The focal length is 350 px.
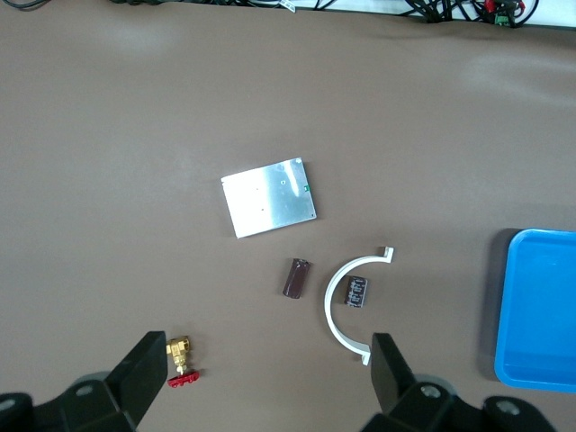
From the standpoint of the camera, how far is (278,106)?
0.583m

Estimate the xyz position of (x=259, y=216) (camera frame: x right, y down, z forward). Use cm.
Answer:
(-4.9, -0.5, 55.2)

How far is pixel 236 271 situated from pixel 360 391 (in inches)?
11.82

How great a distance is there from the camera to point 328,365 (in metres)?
0.600

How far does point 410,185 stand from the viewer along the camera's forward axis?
58.7 cm

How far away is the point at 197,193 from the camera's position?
23.19 inches

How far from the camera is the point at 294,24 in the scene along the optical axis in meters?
0.578

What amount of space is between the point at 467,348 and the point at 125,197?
2.103 ft

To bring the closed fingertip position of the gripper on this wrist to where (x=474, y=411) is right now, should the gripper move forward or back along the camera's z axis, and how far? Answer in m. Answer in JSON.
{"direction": "back", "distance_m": 0.062}

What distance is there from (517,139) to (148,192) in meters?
0.631

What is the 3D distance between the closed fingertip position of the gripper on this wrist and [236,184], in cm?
40.8

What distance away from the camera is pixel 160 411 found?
23.80 inches

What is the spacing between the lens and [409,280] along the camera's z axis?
0.593 m

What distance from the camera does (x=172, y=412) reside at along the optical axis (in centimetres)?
60.5

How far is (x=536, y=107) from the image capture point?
581 mm

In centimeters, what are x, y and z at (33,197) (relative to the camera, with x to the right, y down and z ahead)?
(-43.9, -3.8, 59.0)

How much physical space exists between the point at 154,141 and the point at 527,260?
665 mm

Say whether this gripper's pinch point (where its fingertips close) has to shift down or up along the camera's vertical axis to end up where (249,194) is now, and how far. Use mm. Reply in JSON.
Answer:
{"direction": "up", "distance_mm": 101}

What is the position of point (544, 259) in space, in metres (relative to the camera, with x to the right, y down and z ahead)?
(0.433, 0.068, 0.589)

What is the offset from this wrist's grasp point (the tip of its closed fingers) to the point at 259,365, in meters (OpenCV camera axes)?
(-0.044, 0.190, 0.436)

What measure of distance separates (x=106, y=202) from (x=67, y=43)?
0.272 m

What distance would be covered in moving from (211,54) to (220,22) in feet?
0.183
